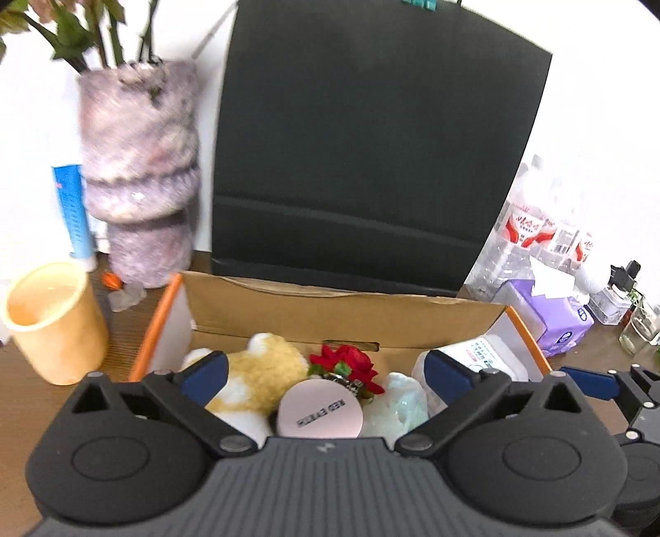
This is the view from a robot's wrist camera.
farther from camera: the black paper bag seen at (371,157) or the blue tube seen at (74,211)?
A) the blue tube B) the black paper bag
A
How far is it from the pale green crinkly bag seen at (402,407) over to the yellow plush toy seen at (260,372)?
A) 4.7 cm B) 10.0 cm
B
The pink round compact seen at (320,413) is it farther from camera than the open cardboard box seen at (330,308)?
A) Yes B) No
B
